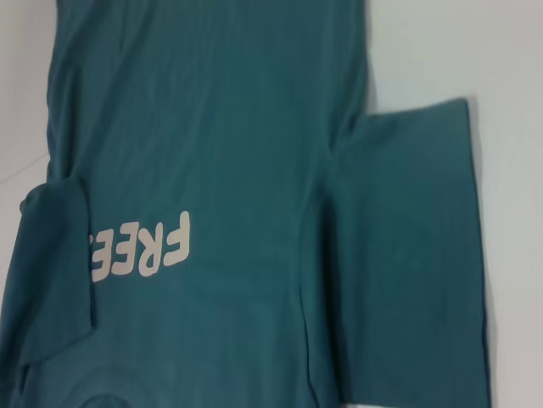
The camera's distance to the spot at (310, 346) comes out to 0.339 metres.
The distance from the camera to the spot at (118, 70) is 0.612 metres.
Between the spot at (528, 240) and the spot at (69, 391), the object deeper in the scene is the spot at (69, 391).
